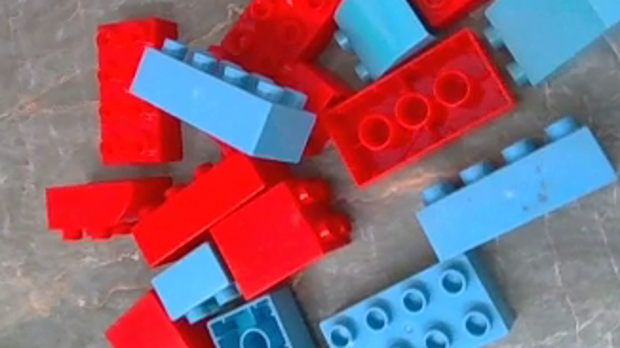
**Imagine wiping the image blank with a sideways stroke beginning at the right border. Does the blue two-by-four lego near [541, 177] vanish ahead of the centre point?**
yes

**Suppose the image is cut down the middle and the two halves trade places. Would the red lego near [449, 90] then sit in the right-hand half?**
no

